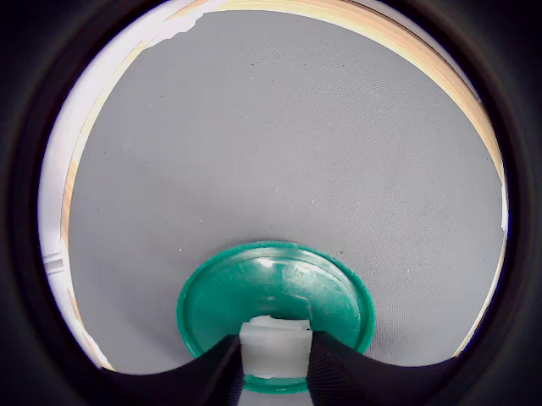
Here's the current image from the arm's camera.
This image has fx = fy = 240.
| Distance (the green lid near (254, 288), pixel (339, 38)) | 5 inches |
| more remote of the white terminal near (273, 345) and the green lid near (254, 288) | The green lid |
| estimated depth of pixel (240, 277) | 3 inches |
